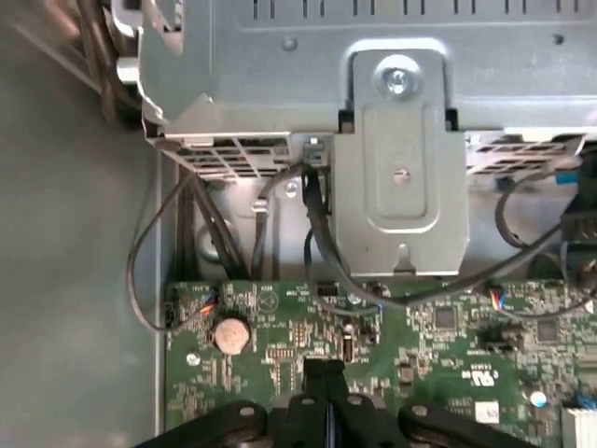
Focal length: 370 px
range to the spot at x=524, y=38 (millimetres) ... 137
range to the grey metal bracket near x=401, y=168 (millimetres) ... 136
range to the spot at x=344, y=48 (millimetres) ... 139
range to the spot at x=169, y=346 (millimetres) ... 216
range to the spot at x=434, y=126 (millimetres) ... 136
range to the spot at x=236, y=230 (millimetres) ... 236
